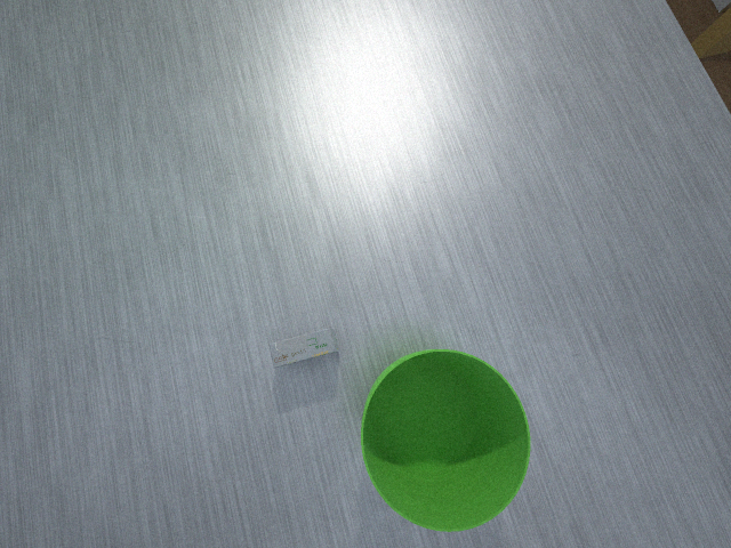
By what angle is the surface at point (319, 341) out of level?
0°
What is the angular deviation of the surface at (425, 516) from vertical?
1°
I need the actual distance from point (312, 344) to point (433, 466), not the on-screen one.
15.2cm
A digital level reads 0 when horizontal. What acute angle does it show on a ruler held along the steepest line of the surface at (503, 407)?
86°
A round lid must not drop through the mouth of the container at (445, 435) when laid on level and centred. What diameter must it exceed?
11.1cm
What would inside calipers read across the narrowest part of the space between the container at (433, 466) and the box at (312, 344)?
4.0cm
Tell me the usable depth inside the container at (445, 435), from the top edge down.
8.3cm
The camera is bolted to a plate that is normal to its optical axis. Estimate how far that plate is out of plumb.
78°
